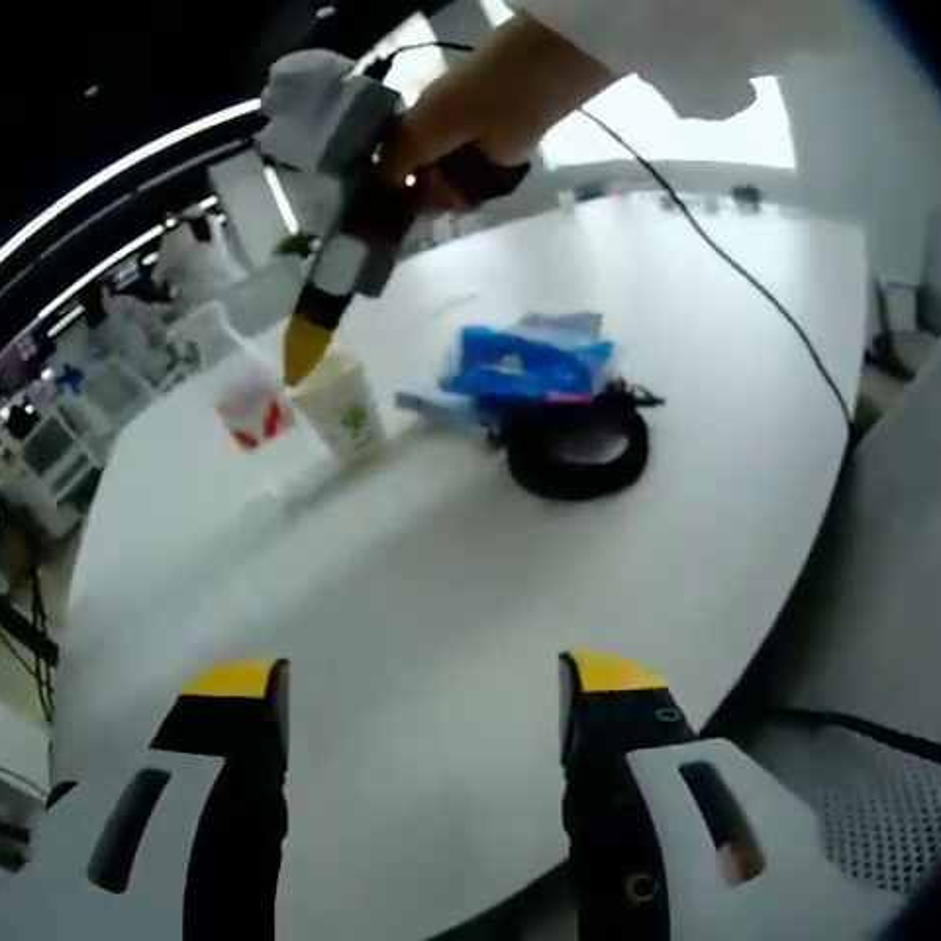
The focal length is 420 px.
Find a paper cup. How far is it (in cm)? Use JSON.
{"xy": [334, 396], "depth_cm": 31.5}
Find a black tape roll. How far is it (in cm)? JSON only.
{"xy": [538, 432], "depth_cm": 29.4}
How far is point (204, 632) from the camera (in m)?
0.268
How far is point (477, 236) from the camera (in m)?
1.143
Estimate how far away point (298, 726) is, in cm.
19.2
